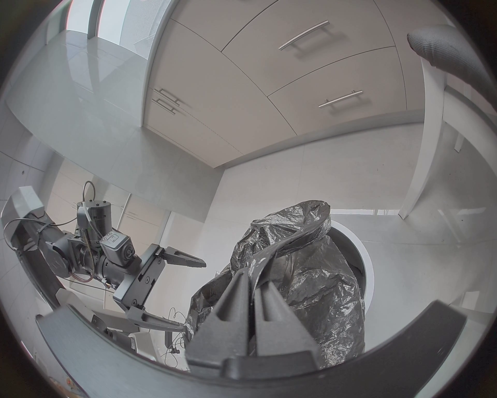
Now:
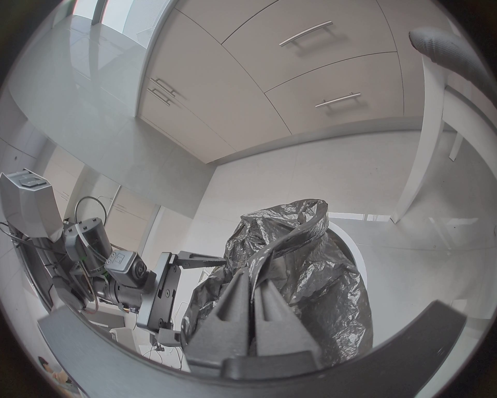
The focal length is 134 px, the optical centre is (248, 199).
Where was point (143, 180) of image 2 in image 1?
[154, 188]
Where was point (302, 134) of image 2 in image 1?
[308, 134]
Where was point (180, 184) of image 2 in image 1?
[189, 189]
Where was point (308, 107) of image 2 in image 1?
[312, 107]
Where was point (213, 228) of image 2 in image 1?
[225, 231]
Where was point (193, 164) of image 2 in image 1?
[201, 169]
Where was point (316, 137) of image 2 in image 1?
[321, 136]
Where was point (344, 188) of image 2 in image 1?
[352, 186]
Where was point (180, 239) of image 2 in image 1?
[192, 244]
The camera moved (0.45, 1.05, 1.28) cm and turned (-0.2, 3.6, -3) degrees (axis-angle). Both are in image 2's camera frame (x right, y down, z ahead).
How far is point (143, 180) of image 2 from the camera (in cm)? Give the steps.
Match in image 1: (154, 188)
Lens distortion: too large to triangulate
Depth by eye ≈ 74.8 cm
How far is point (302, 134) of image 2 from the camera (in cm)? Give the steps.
Match in image 1: (308, 134)
Lens distortion: too large to triangulate
Depth by eye ≈ 56.0 cm
